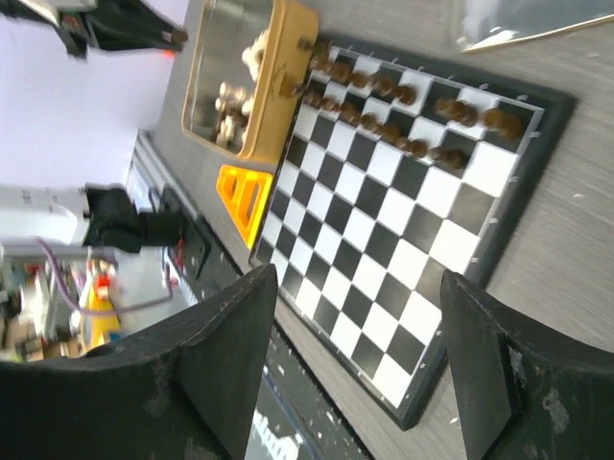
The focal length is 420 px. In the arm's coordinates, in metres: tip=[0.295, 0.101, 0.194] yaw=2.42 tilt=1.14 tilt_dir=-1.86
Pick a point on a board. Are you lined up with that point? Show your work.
Board: pixel (383, 218)
Spot straight below the gripper: (540, 274)
Error right in the picture ≈ -0.128 m
Error up in the picture ≈ 0.047 m
Picture right, in the arm's axes = (cos(yaw), sin(yaw)) = (cos(2.42), sin(2.42)) = (-0.751, 0.661)
Picture up, in the arm's axes = (-sin(yaw), cos(yaw)) = (-0.661, -0.751)
Move = error right · picture right + error up · picture up = -0.128 · (-0.751, 0.661) + 0.047 · (-0.661, -0.751) = (0.065, -0.120) m
New position = tip + move = (0.295, 0.101) + (0.065, -0.120) = (0.360, -0.019) m
Distance to move = √(0.065² + (-0.120)²) = 0.136 m
Lined up (within 0.02 m)? 0.136 ≥ 0.02, so no
